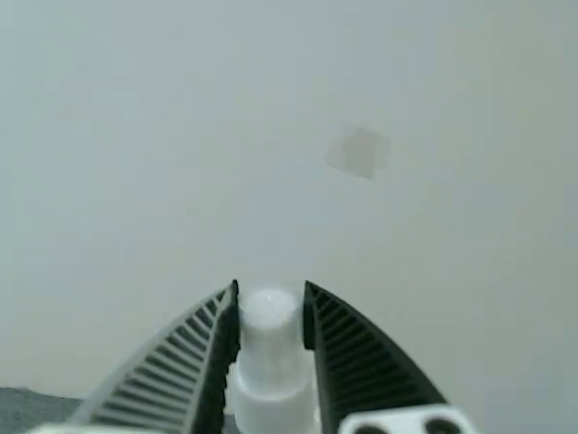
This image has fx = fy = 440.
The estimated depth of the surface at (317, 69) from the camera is 51.2 cm.
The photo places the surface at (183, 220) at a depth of 51.3 cm.
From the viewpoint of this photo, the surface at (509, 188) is 60.6 cm away.
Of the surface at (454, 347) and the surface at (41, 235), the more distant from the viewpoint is the surface at (454, 347).
